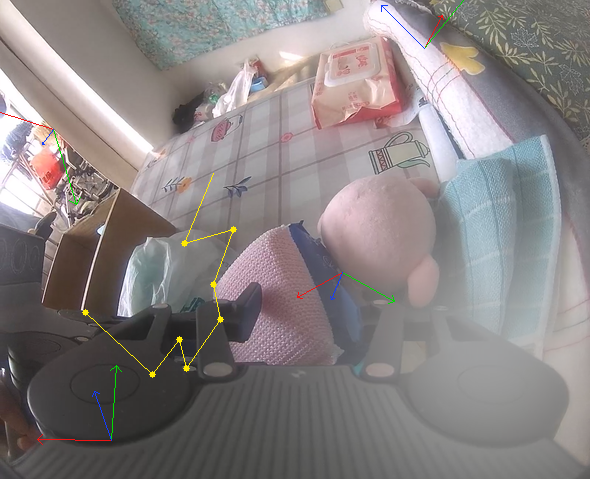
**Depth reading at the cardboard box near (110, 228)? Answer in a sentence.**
It's 30.1 centimetres away.

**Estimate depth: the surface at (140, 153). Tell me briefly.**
Maybe 148.8 centimetres.

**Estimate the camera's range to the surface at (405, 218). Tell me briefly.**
Roughly 17.1 centimetres.

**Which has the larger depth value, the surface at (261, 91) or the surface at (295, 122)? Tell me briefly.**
the surface at (261, 91)

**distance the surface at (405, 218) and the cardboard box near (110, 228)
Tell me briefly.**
Somewhere around 33.8 centimetres.

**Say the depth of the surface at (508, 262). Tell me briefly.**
12.1 centimetres from the camera.

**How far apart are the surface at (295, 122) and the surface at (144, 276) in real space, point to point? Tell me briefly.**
Somewhere around 29.6 centimetres.

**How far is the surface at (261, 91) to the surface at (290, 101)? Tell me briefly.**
Roughly 127.7 centimetres.

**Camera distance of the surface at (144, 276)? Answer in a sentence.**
I'd estimate 22.2 centimetres.

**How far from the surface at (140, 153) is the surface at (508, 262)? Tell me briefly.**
Best guess: 180.8 centimetres.

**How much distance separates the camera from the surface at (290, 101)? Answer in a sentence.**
I'd say 43.5 centimetres.

